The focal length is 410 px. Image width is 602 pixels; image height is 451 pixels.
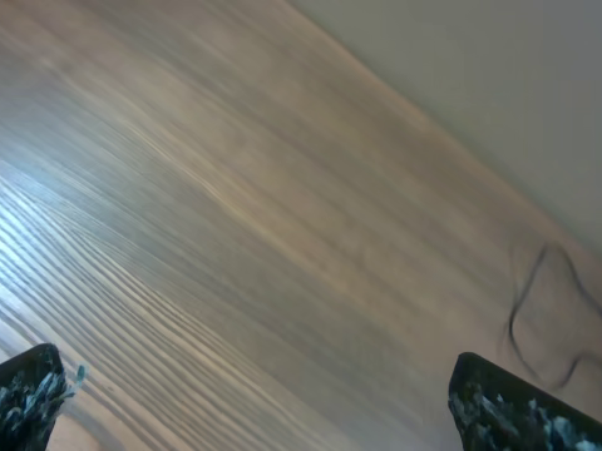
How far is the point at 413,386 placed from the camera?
0.475 metres

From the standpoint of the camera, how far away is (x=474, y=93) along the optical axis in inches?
25.93

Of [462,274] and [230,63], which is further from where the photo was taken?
[462,274]

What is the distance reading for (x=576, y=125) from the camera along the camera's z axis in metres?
0.636

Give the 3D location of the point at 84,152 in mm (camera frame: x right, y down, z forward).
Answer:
(-224, -76, 401)

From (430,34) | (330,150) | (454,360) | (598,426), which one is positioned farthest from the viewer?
(430,34)

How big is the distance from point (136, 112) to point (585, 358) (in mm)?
713

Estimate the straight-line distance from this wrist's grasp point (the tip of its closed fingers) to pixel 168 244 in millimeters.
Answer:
334

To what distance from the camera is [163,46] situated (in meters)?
0.504

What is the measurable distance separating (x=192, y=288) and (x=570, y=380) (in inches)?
21.51

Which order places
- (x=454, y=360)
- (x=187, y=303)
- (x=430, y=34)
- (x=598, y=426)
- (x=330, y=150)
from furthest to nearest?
(x=430, y=34), (x=330, y=150), (x=454, y=360), (x=187, y=303), (x=598, y=426)

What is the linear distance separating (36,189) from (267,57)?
0.365m

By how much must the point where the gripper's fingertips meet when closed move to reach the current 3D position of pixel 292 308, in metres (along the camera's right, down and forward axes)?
(0.000, 0.056, 0.348)

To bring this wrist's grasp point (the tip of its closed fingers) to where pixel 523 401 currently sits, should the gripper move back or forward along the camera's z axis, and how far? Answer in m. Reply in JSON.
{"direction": "back", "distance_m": 0.020}

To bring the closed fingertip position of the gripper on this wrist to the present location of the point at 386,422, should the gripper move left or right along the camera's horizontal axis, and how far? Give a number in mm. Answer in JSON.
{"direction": "right", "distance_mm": 100}

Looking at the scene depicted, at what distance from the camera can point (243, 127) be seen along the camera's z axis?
0.512 metres

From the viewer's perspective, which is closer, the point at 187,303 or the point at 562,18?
the point at 187,303

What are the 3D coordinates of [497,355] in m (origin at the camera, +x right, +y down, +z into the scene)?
(0.256, 0.170, 0.556)

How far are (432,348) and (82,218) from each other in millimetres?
423

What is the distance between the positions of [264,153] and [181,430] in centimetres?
32.1

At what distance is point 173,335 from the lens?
0.373m

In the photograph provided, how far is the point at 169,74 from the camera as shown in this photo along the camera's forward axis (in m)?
0.491

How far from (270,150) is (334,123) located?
4.94 inches

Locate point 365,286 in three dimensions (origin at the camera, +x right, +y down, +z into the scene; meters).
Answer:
(0.077, 0.073, 0.501)

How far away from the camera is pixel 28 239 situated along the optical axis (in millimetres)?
345

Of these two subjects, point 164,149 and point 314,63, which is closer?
point 164,149

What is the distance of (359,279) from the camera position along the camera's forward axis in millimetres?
500
